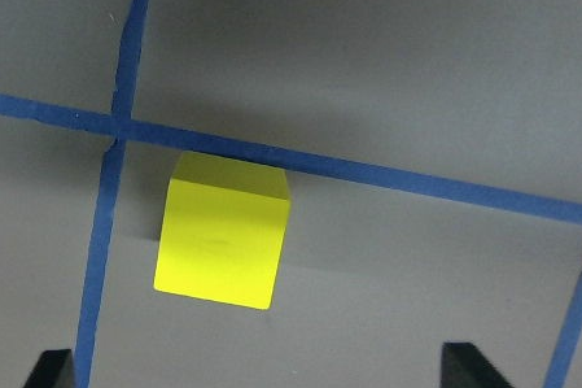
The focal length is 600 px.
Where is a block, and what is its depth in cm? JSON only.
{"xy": [222, 236], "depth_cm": 23.8}
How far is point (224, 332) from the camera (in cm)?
30.2
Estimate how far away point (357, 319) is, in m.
0.296
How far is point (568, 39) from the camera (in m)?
0.263
